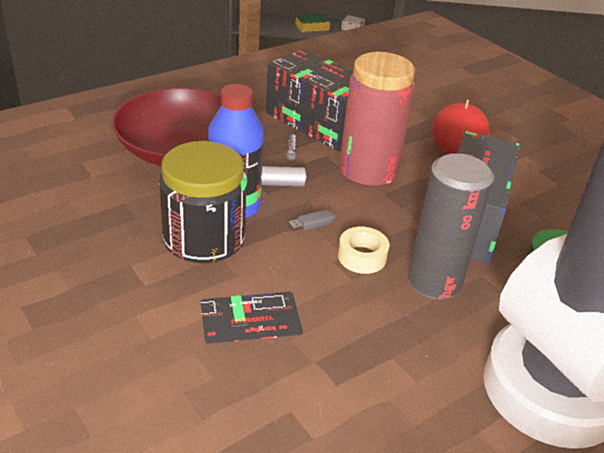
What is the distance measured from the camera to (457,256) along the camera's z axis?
2.088 feet

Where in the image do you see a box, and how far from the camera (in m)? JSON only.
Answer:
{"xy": [310, 95], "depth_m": 0.854}

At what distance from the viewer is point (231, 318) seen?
24.97 inches

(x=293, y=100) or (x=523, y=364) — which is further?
(x=293, y=100)

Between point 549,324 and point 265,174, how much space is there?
0.369m

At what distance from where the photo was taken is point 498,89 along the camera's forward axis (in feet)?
3.362

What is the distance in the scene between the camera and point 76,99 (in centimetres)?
91.6

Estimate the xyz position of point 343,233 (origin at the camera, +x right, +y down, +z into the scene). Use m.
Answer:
(0.041, 0.007, 0.711)

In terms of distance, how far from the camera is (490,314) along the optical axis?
26.10 inches

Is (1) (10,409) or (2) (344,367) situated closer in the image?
(1) (10,409)

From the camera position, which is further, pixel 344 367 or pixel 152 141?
pixel 152 141

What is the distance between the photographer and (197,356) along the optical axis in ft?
1.965

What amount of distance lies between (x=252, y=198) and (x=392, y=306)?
0.613 ft

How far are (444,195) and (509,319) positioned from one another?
0.116 m

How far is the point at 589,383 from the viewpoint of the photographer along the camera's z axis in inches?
19.53

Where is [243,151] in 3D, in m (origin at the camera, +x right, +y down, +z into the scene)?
(-0.058, -0.073, 0.696)

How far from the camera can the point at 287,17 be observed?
109.23 inches

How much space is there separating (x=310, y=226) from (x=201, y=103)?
245 mm
